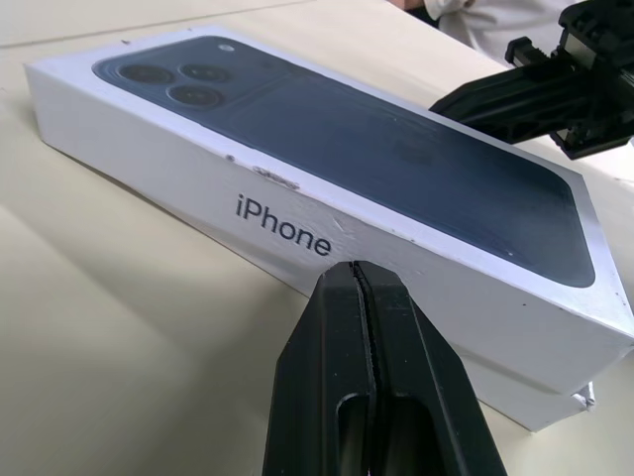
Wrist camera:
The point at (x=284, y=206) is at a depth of 10.2cm.
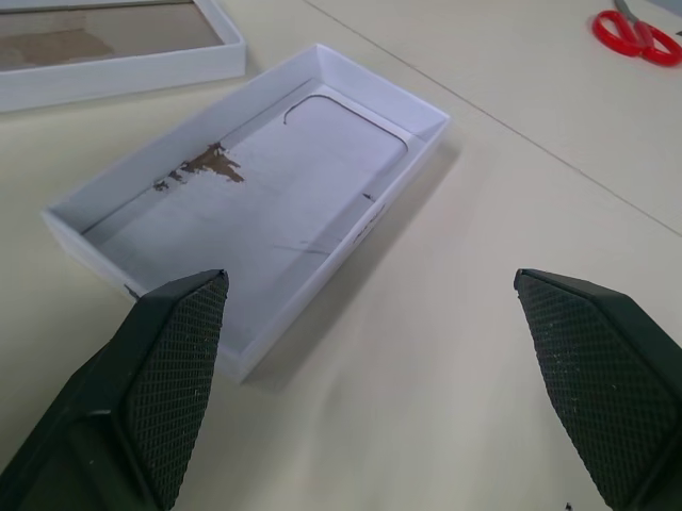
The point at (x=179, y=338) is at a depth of 7.2cm.
